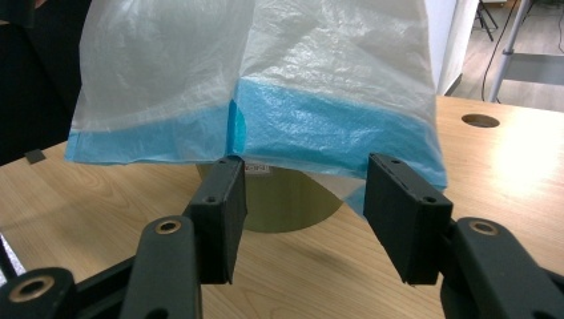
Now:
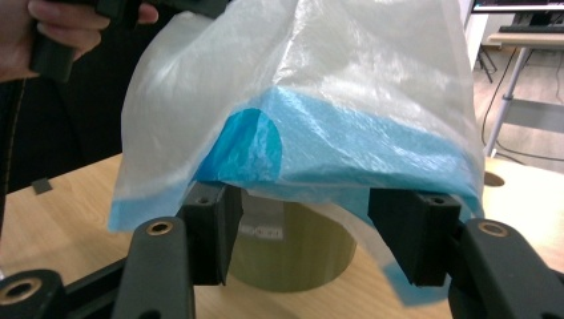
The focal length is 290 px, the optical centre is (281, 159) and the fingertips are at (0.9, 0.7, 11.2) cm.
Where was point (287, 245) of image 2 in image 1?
[275, 180]
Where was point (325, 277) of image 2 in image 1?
[317, 216]
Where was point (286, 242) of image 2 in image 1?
[274, 177]
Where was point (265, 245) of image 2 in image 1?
[253, 182]
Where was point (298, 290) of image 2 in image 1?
[291, 230]
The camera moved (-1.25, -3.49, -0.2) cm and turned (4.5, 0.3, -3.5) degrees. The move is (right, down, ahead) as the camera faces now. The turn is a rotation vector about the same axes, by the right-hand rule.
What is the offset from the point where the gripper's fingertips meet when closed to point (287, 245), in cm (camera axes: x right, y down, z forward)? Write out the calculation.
In image 1: (275, 180)
Lens distortion: small
Corrected for the turn = (275, 180) rotated by (-4.5, -0.3, 3.5) degrees = (271, 203)
Shift in y = 203 - 245 = -42 px
Pixels from centre = 203 - 159 = 44 px
Depth = (focal length * move down - pixels from centre * move ahead) / shift = (290 * (-3.49) - 44 * (-0.2)) / (-42) = (-1012.1 - (-8.8)) / (-42) = -1003.3 / (-42) = 23.9 cm
Right of the camera = (x - centre x) * depth / focal length = (287 - 281) * 23.9 / 290 = 0.5 cm
Down from the camera = (y - centre y) * depth / focal length = (245 - 159) * 23.9 / 290 = 7.1 cm
Offset = (right, down, depth) - fingertips = (0.5, 7.1, 23.9) - (0.9, 0.7, 11.2) = (-0.4, 6.4, 12.7) cm
If I closed now, would that point be between the fingertips? no
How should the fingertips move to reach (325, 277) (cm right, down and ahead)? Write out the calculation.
In image 1: (317, 216)
Lens distortion: small
Corrected for the turn = (317, 216) rotated by (-4.5, -0.3, 3.5) degrees = (312, 242)
Shift in y = 242 - 277 = -35 px
Pixels from centre = 242 - 159 = 83 px
Depth = (focal length * move down - pixels from centre * move ahead) / shift = (290 * (-3.49) - 83 * (-0.2)) / (-35) = (-1012.1 - (-16.6)) / (-35) = -995.5 / (-35) = 28.4 cm
Right of the camera = (x - centre x) * depth / focal length = (325 - 281) * 28.4 / 290 = 4.3 cm
Down from the camera = (y - centre y) * depth / focal length = (277 - 159) * 28.4 / 290 = 11.6 cm
Offset = (right, down, depth) - fingertips = (4.3, 11.6, 28.4) - (0.9, 0.7, 11.2) = (3.4, 10.9, 17.2) cm
If I closed now, would that point be between the fingertips? no
